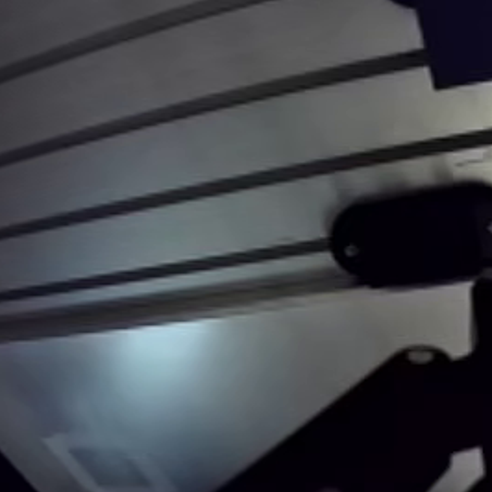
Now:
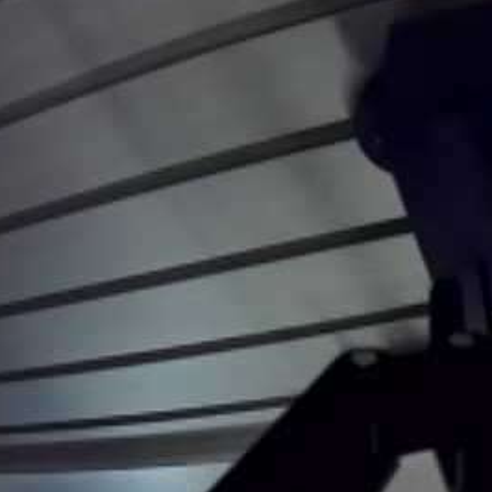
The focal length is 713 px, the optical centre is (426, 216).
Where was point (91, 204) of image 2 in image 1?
[132, 36]
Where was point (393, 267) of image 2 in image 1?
[388, 104]
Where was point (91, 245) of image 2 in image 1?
[125, 76]
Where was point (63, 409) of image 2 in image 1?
[67, 266]
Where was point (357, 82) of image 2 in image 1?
out of view
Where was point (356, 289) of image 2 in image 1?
[354, 126]
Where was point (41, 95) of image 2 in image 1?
out of view
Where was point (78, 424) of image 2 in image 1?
[78, 285]
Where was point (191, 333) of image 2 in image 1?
[202, 172]
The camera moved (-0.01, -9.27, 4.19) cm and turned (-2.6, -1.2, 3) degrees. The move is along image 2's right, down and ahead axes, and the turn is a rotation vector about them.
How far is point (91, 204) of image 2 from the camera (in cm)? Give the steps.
Same point in image 1: (132, 36)
Lens distortion: too large to triangulate
Estimated depth ~ 28.6 cm
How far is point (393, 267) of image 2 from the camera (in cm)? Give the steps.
Same point in image 1: (388, 104)
Lens distortion: small
With the camera's turn undone = (388, 104) rotated by (2.6, 1.2, -3) degrees = (396, 73)
Parallax in y = 73 - 267 = -194 px
Pixels from centre = 73 - 216 = -143 px
Depth = (focal length * move down - pixels from centre * move ahead) / parallax = (713 * (-9.27) - (-143) * 4.19) / (-194) = (-6609.51 - (-599.17)) / (-194) = -6010.34 / (-194) = 31.0 cm
